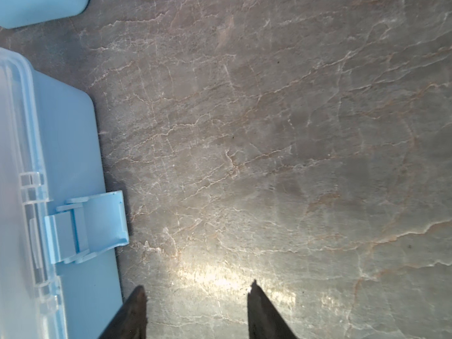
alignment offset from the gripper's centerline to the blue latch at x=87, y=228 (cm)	8.5 left; 2.5 down
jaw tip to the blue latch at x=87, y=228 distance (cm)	11.7
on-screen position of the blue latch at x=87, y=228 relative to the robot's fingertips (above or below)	above
